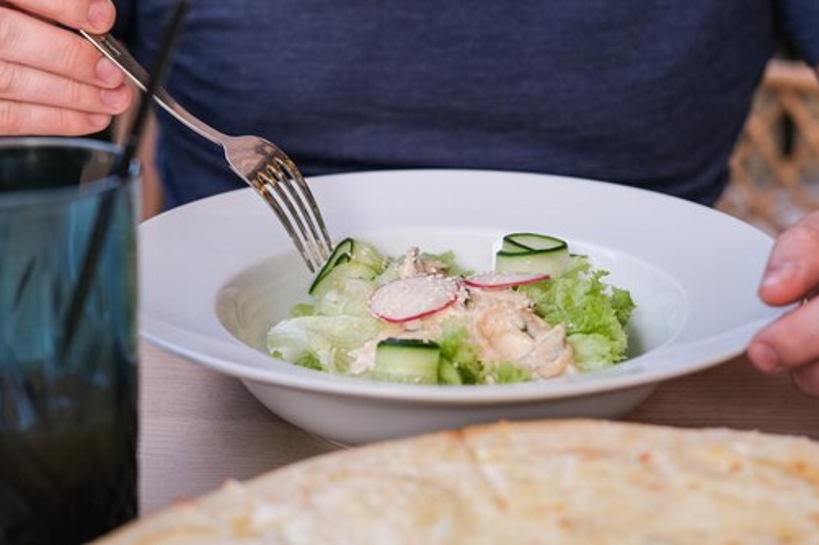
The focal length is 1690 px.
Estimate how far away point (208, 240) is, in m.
0.78
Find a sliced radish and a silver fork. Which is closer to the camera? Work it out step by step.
Sliced radish: at (413, 297), depth ≈ 71.6 cm
Silver fork: at (247, 163), depth ≈ 80.7 cm
Compare the depths: 71.6 < 80.7
Closer to the camera: sliced radish
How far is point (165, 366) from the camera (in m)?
0.74
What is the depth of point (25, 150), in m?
0.57
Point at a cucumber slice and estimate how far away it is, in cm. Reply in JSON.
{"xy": [534, 261], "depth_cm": 76.8}
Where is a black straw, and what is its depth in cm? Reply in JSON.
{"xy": [123, 168], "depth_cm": 54.5}
